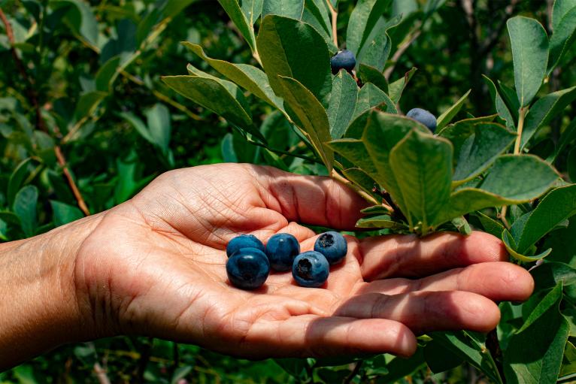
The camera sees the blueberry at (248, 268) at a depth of 14.0 inches.
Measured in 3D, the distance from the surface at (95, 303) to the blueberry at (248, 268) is 2.7 inches.
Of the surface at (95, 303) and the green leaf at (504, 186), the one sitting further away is the surface at (95, 303).
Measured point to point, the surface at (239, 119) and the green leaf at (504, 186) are 4.3 inches apart.
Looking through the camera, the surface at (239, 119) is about 13.1 inches away.
